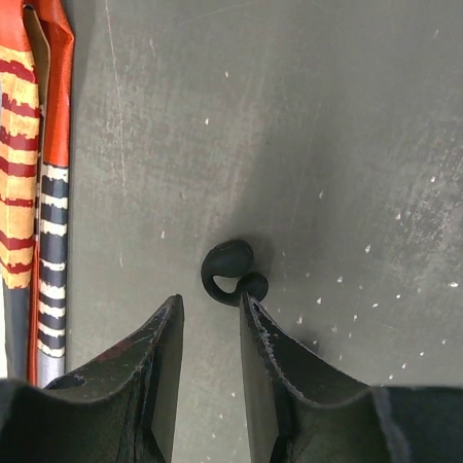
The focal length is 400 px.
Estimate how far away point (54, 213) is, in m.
0.167
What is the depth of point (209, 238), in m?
0.156
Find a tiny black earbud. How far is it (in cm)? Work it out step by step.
Pixel: (229, 259)
Endpoints: (206, 288), (251, 266)
Span in the image = √((251 - 206)² + (288 - 266)²) = 50 px
True span ≈ 2.0 cm
Depth = focal length · true span / span in the image = 400 · 2.0 / 50 = 16.0 cm
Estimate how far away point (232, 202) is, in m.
0.148
